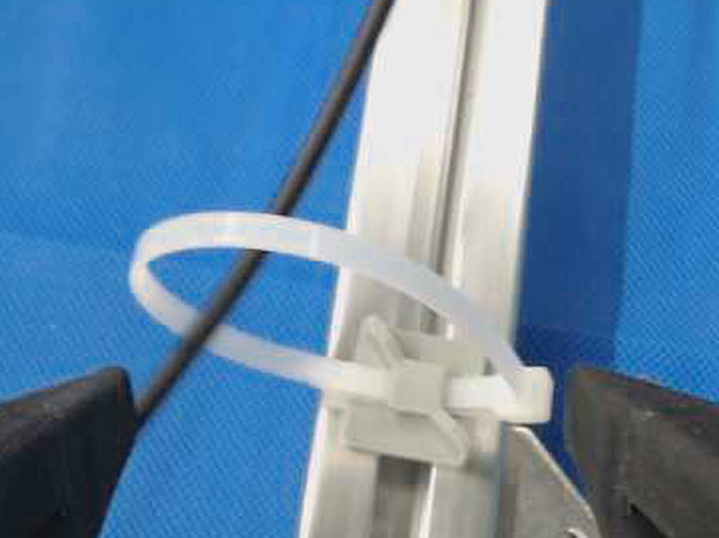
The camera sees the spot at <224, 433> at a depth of 0.224 meters.
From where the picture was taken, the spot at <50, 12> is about 0.259 meters away.
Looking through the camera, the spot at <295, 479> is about 0.221 meters away.
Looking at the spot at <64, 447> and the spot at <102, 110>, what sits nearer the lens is the spot at <64, 447>.
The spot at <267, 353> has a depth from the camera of 0.189 meters.
